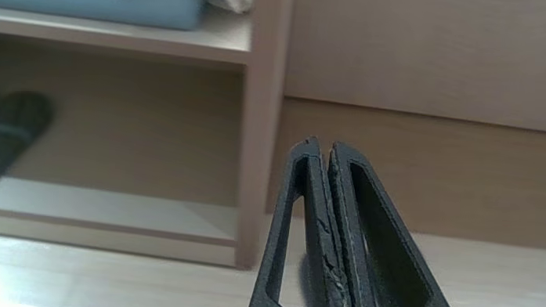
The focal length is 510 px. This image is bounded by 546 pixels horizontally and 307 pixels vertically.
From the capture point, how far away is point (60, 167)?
92.2 cm

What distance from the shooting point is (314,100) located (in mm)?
1242

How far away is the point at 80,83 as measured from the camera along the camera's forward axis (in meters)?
1.10

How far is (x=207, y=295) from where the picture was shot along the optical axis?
0.83m

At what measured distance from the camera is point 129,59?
3.823 ft

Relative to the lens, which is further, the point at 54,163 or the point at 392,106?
the point at 392,106

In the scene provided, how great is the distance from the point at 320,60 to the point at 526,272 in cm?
62.9

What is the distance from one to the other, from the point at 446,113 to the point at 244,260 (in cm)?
66.7

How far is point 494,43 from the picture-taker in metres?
1.10

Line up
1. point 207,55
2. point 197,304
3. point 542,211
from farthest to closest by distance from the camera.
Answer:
point 542,211 > point 197,304 > point 207,55

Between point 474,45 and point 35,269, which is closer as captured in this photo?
point 35,269

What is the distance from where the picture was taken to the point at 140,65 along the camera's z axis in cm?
115.9

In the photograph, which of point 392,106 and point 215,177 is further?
point 392,106

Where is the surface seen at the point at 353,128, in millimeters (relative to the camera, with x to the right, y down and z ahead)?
(188, -57, 1176)

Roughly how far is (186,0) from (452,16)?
0.69 metres

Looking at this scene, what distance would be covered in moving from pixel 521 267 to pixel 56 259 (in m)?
0.84

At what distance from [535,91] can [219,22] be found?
0.85 metres

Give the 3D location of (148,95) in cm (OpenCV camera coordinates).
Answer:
(-26.3, -12.1, 108.5)

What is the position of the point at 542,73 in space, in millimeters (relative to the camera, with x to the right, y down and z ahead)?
(612, -182, 1133)

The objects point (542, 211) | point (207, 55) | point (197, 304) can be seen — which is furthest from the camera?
point (542, 211)

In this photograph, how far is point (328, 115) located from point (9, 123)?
0.67 metres

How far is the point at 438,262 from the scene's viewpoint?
3.002ft

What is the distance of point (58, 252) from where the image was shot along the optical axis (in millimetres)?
873
